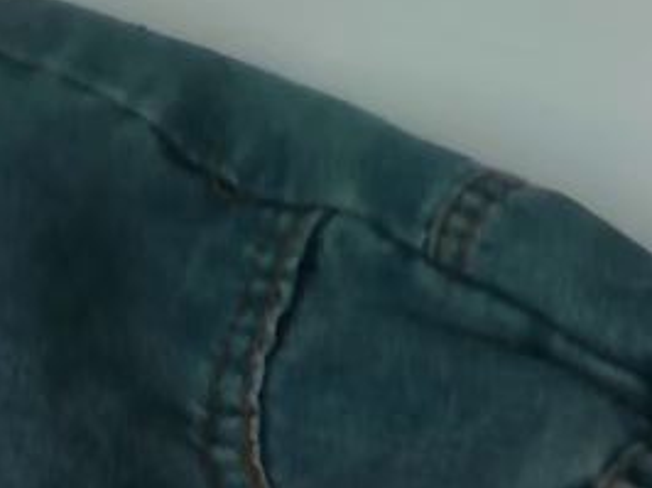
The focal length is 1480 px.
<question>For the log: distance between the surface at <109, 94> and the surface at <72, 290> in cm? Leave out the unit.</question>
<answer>4.5</answer>
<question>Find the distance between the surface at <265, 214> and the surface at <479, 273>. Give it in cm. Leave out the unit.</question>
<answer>4.7</answer>
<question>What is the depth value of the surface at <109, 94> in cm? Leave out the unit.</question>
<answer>31.9</answer>
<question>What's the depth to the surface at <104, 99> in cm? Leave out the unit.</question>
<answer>31.9</answer>
